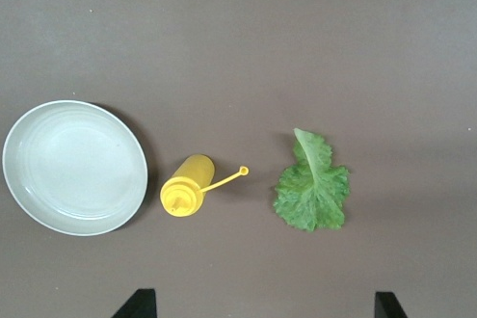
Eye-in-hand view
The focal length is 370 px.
[request] Which way should the lettuce leaf slide to reach the nearer side edge of the photo, right or left?
[reply] Right.
[request] Seen from the camera, does reaching the lettuce leaf from its right put the hand between the yellow squeeze bottle @ (182, 192) and the lettuce leaf?
[reply] No.
